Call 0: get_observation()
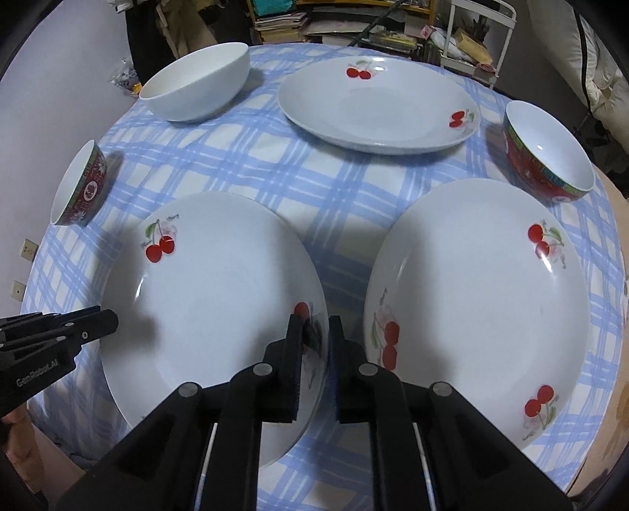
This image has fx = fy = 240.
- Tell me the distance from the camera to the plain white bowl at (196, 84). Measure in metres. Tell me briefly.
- Approximately 0.162 m.
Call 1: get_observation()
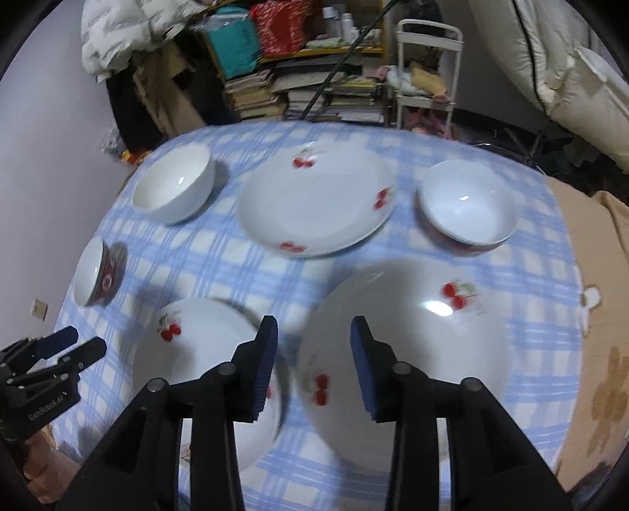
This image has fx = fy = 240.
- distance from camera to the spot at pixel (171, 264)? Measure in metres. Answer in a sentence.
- Its depth is about 0.278 m.
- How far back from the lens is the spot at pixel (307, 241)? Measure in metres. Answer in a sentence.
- That's 0.261 m.
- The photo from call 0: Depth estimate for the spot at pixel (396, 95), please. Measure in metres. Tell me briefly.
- 0.205 m from the camera.
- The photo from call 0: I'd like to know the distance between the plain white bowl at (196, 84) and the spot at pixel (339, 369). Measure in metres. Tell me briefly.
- Somewhere around 0.250 m.
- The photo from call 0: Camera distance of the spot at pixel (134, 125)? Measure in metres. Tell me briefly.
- Roughly 0.249 m from the viewpoint.
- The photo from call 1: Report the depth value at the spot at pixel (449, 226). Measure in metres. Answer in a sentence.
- It's about 0.243 m away.
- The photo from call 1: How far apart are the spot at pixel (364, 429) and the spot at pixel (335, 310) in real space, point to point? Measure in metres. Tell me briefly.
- Close to 0.113 m.
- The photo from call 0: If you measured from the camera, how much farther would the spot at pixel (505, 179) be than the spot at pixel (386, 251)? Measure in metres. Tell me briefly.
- 0.033 m.
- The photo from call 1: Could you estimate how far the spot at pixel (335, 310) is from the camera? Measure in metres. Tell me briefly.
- Somewhere near 0.206 m.
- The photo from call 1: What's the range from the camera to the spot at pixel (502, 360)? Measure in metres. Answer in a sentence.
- It's 0.158 m away.
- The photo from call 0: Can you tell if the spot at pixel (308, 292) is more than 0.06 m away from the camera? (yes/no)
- yes
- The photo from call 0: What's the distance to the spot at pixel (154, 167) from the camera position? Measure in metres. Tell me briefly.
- Estimated at 0.204 m.
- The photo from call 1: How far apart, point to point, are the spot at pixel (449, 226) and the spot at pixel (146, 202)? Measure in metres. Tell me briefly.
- Just about 0.418 m.
